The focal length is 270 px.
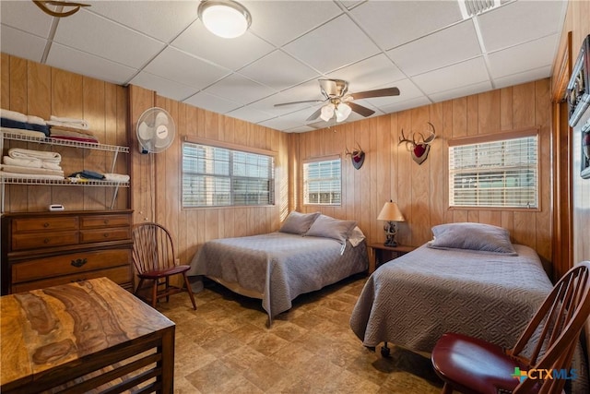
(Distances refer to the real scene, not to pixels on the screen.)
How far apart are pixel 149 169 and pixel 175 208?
59cm

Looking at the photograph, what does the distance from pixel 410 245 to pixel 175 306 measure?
3.05m

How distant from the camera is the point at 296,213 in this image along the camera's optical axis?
4598 millimetres

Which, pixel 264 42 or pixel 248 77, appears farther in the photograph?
pixel 248 77

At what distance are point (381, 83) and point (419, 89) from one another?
517 millimetres

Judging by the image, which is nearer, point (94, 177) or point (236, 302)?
point (94, 177)

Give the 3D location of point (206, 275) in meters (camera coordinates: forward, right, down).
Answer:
(3.54, -1.15, 1.02)

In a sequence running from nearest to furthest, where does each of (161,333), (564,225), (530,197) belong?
(161,333) < (564,225) < (530,197)

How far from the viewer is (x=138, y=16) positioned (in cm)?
189

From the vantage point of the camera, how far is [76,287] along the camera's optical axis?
142cm

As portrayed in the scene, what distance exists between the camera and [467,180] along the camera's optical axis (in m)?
3.39

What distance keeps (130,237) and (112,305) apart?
1724 millimetres

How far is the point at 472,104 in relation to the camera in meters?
3.31

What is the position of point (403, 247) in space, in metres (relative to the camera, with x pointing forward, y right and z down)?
(3.67, 1.46, 0.68)

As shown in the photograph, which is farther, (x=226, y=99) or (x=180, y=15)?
(x=226, y=99)

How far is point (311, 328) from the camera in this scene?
8.27 ft

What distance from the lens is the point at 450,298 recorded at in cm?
172

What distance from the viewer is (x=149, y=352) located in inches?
80.6

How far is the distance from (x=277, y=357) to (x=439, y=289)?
50.3 inches

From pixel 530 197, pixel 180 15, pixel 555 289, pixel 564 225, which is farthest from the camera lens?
pixel 530 197

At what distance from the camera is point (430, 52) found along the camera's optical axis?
93.0 inches

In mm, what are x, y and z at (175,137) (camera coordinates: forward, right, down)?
(3520, -1540, -773)

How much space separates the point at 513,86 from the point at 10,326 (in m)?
4.39
